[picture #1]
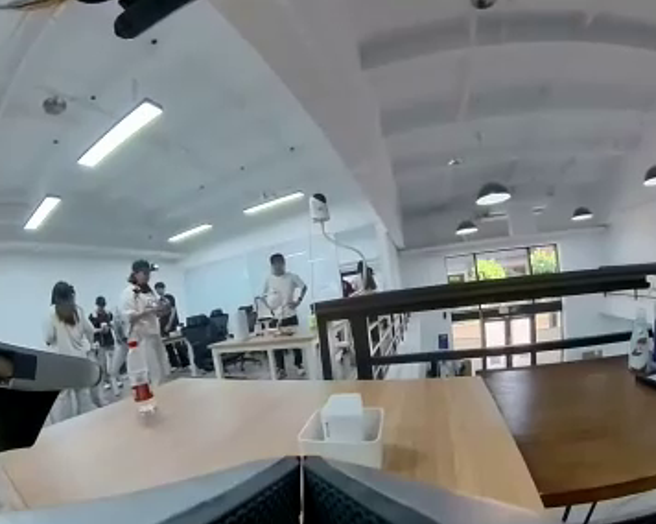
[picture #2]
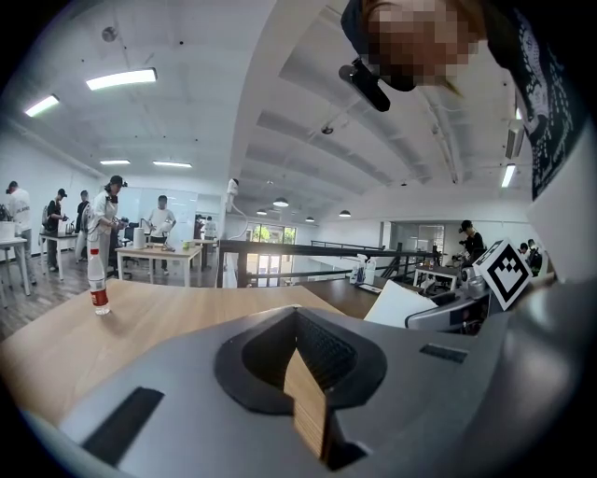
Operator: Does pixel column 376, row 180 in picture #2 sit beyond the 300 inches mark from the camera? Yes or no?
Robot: no
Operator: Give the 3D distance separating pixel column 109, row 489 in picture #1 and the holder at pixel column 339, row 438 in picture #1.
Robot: 15.7 inches
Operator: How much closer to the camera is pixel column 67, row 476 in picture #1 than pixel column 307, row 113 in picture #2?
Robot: 79.3 inches
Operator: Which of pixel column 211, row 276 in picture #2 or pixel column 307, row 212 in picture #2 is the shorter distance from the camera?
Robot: pixel column 211, row 276 in picture #2
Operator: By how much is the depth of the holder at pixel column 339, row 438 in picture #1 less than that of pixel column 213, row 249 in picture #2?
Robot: 162.7 inches
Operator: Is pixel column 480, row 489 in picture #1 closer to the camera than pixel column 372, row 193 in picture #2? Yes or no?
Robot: yes
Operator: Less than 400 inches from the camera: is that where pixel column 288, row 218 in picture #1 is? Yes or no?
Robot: yes
